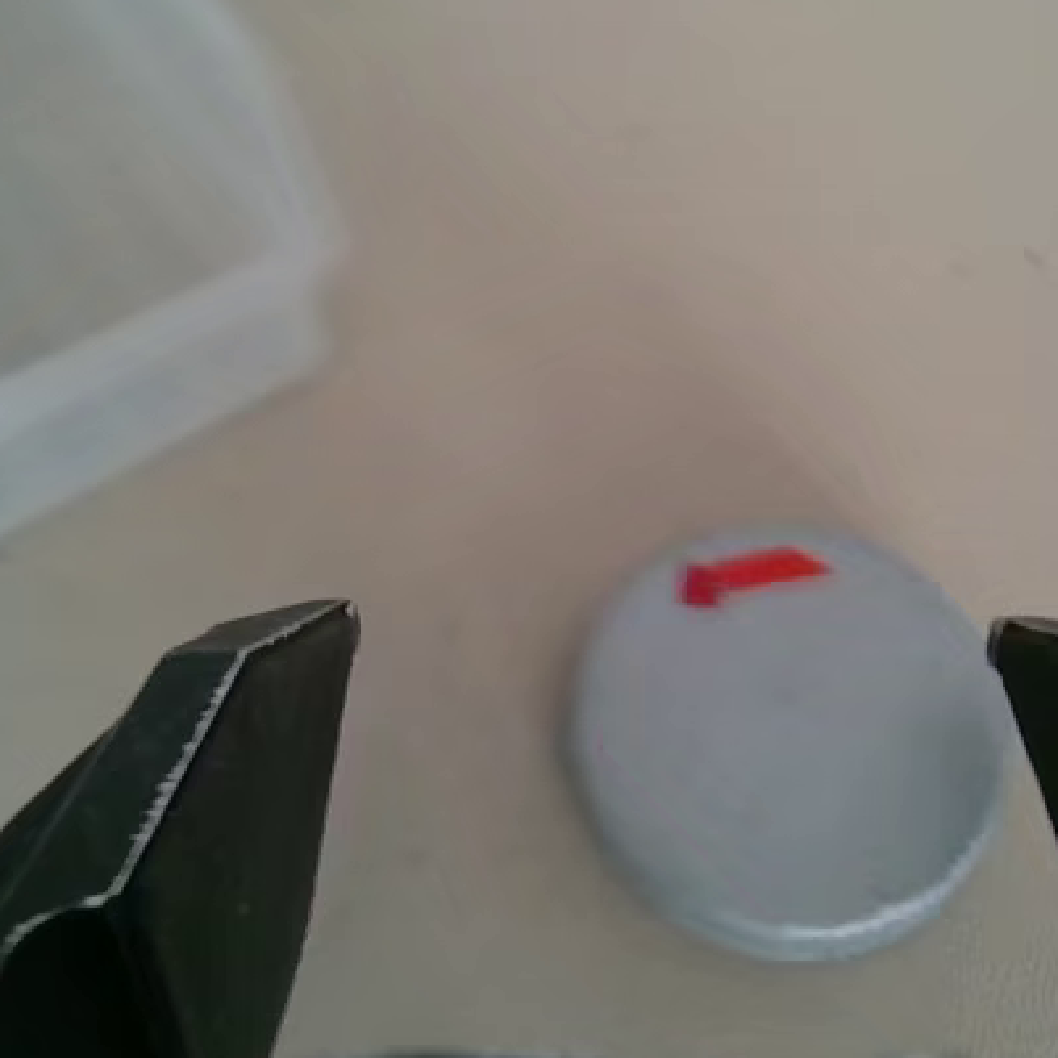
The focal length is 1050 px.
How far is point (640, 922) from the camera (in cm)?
11.3
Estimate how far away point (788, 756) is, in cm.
12.2
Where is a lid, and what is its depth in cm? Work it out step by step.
Location: (790, 738)
Opposite edges: (629, 580), (946, 897)
Apparent span = √((946 − 629)² + (897 − 580)²) = 448 px
Real span ≈ 5.3 cm
Depth = focal length × real span ÷ apparent span = 1050 × 5.3 ÷ 448 = 12.4 cm
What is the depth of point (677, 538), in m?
0.142
